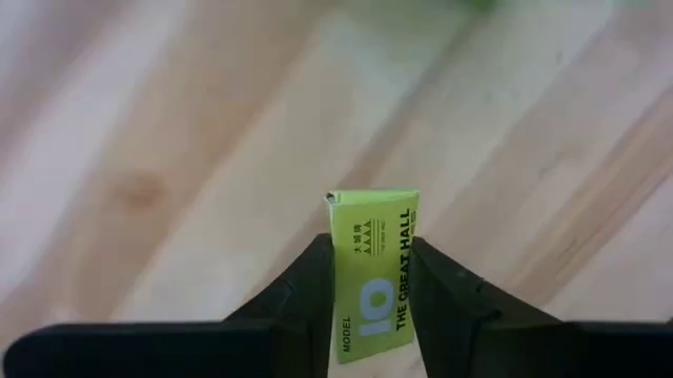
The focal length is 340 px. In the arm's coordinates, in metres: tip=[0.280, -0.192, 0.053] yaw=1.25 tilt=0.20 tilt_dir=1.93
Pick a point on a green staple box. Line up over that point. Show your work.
Green staple box: pixel (373, 278)
Where the gripper would land: (370, 252)
Offset right in the image ≈ -0.002 m
Offset up in the image ≈ -0.003 m
Image right, in the arm's axes = (cos(yaw), sin(yaw)) = (cos(1.25), sin(1.25)) = (0.315, 0.949)
Image up, in the arm's axes = (-sin(yaw), cos(yaw)) = (-0.949, 0.315)
Move = offset right × image right + offset up × image up = -0.002 × (0.315, 0.949) + (-0.003) × (-0.949, 0.315) = (0.002, -0.003) m
Goal = tip + move = (0.280, -0.192) + (0.002, -0.003) = (0.282, -0.195) m
Distance to move = √(0.002² + (-0.003)²) = 0.004 m
Already lined up (within 0.02 m)? 0.004 < 0.02, so yes
